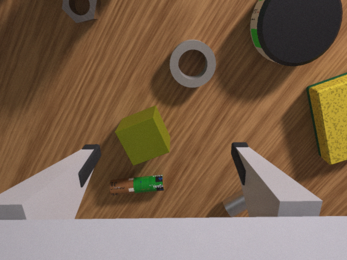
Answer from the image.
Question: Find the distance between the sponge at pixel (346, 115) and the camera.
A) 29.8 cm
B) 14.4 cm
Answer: A)

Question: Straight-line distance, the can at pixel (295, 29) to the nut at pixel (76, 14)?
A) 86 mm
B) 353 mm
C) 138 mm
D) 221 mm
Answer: D)

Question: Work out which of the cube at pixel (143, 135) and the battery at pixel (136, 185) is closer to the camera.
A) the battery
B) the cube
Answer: B)

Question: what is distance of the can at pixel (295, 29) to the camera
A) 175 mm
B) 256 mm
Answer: B)

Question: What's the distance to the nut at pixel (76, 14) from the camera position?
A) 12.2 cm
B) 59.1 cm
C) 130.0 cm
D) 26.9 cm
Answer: D)

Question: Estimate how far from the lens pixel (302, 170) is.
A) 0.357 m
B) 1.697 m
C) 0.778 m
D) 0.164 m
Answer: A)

